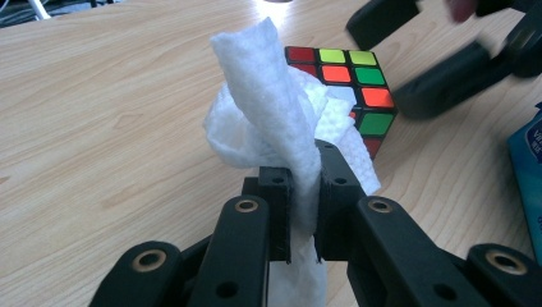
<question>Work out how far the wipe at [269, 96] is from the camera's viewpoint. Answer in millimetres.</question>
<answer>That's 72 mm.</answer>
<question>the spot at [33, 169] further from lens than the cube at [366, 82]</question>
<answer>Yes.</answer>
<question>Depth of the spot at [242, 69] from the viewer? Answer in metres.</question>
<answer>0.068 m, roughly.</answer>
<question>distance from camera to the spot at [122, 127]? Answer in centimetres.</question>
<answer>Around 19.4 cm.</answer>
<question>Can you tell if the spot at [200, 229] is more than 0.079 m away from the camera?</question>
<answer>Yes.</answer>
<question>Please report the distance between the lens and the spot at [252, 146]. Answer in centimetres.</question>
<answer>Somewhere near 9.1 cm.</answer>
